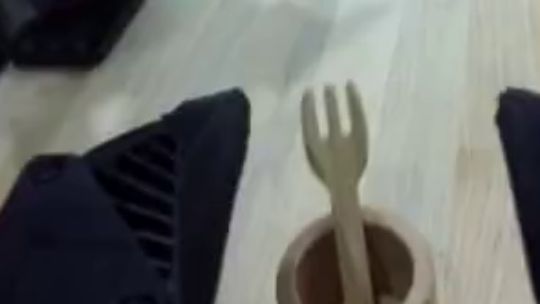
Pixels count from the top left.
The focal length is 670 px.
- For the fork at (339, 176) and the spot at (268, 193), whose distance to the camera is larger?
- The spot at (268, 193).
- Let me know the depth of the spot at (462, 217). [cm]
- 31.7cm.
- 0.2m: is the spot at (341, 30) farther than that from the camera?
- Yes.
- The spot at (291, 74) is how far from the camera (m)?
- 0.416m.
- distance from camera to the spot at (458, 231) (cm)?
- 31.2cm.
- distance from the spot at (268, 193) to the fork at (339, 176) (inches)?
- 4.2in.
